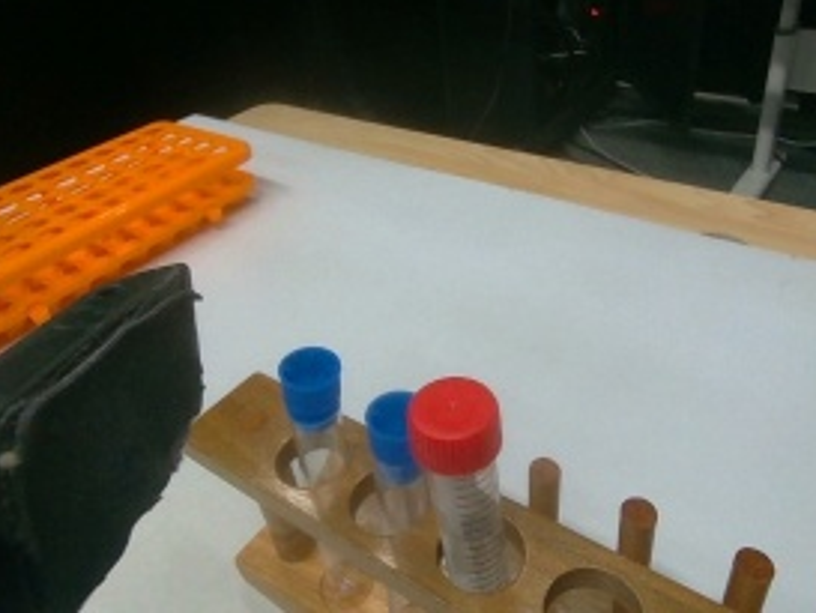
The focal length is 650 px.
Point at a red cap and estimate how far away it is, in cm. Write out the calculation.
Pixel: (455, 411)
Endpoints: (455, 378), (455, 473)
Size in the image = 473 − 378 = 95 px
Physical size ≈ 2.1 cm
Depth = focal length × physical size / size in the image = 650 × 2.1 / 95 = 14.4 cm
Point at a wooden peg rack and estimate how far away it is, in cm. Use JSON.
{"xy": [578, 575], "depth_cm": 15.9}
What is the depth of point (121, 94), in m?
1.231
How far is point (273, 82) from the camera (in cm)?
162.1
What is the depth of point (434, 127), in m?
1.867
